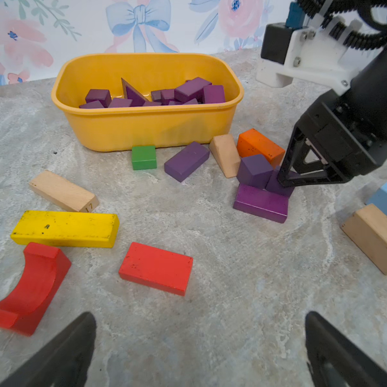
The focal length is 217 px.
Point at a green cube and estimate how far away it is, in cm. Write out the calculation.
Pixel: (144, 157)
Endpoints: (131, 158), (156, 157)
Span in pixels = sqrt((156 - 131)^2 + (158 - 157)^2) = 25 px
Physical span ≈ 3.2 cm
Depth = focal length * physical span / span in pixels = 217 * 3.2 / 25 = 27.8 cm
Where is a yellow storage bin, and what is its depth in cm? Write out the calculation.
Pixel: (147, 127)
Endpoints: (55, 104), (242, 98)
Span in pixels = sqrt((242 - 55)^2 + (104 - 98)^2) = 187 px
Physical span ≈ 23.1 cm
Depth = focal length * physical span / span in pixels = 217 * 23.1 / 187 = 26.8 cm
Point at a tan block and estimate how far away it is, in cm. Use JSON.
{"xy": [381, 240], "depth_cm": 22.0}
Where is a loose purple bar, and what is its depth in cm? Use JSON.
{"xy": [187, 161], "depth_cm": 28.9}
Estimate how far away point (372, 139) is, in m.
0.157
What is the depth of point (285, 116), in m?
0.424
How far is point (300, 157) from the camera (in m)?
0.234
